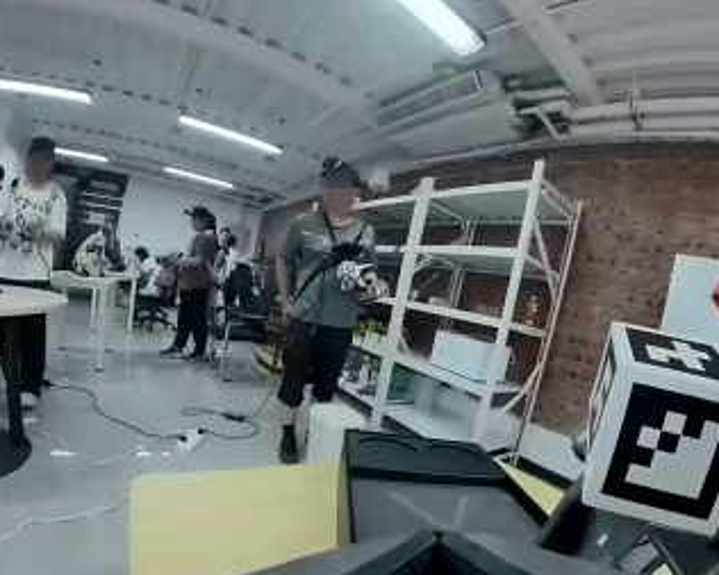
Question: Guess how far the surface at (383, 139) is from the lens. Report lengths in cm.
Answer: Estimated at 1518.7 cm.

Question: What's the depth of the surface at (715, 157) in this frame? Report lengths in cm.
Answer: 596.5 cm.

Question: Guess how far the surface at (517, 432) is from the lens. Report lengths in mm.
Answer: Looks like 8503 mm.

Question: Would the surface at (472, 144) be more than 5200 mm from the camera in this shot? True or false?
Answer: true

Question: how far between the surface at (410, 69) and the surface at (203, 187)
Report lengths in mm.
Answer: Straight line: 16957 mm.

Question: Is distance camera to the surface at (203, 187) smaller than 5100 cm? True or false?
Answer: true

